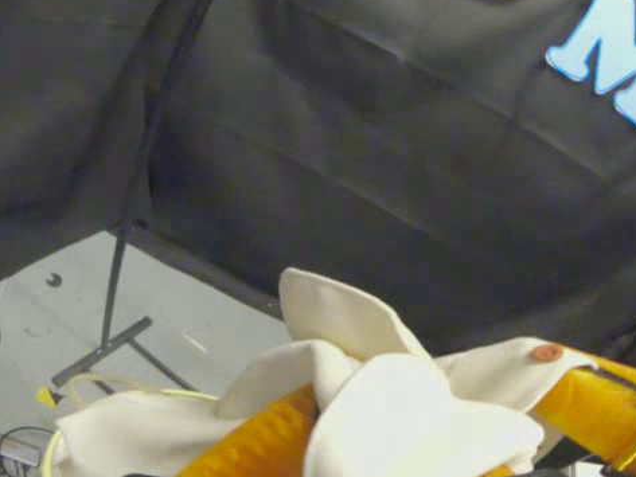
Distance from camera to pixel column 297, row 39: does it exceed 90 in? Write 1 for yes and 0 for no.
0
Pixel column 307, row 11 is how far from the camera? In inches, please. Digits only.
34.0
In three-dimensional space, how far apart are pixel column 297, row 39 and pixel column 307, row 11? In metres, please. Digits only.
0.081
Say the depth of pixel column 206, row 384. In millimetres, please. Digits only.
1101
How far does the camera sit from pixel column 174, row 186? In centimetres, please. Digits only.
120.1
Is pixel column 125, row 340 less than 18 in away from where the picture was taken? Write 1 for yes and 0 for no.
0
